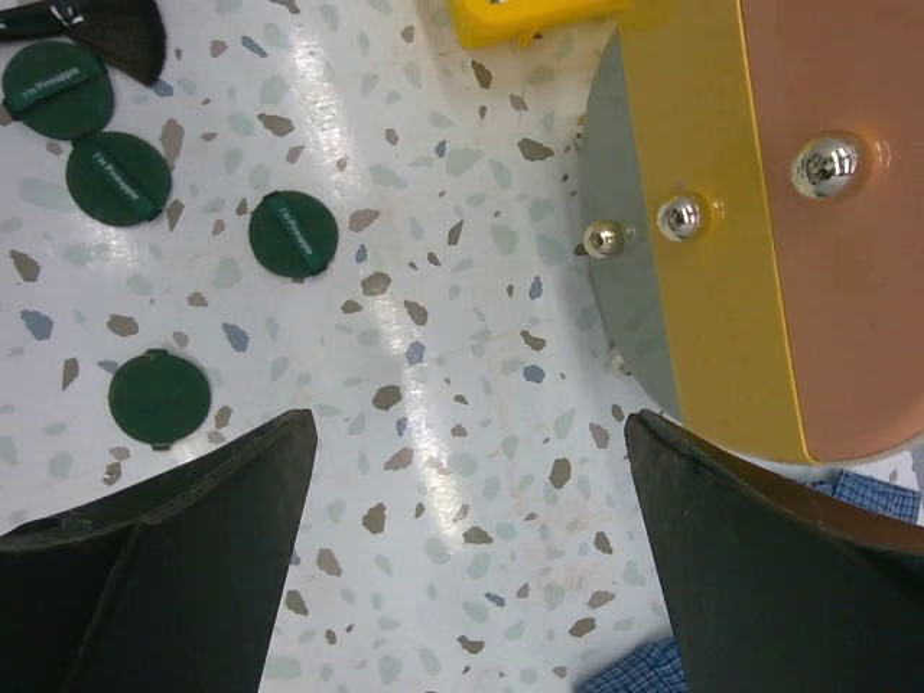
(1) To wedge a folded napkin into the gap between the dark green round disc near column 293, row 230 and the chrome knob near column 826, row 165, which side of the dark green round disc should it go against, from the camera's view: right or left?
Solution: Right.
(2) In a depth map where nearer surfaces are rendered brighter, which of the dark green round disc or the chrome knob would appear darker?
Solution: The dark green round disc.
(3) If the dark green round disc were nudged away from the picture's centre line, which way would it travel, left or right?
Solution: Left.
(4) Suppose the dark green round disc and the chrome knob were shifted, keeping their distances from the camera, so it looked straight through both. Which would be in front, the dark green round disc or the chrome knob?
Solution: The chrome knob.
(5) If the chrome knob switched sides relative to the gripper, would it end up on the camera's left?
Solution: Yes.
